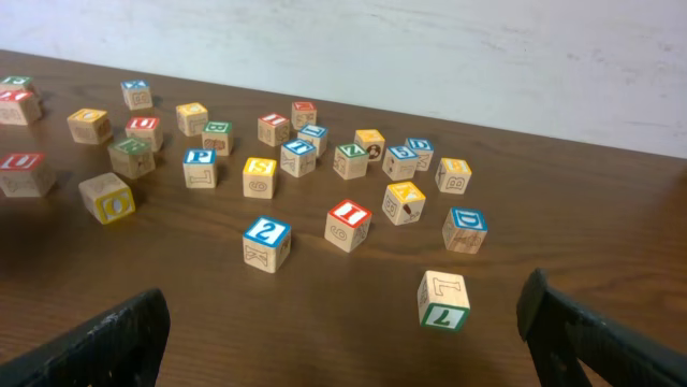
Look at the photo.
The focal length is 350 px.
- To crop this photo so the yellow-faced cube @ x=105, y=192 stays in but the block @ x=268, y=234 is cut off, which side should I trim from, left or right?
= right
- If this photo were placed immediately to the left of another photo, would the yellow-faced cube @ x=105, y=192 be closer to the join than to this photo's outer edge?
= no
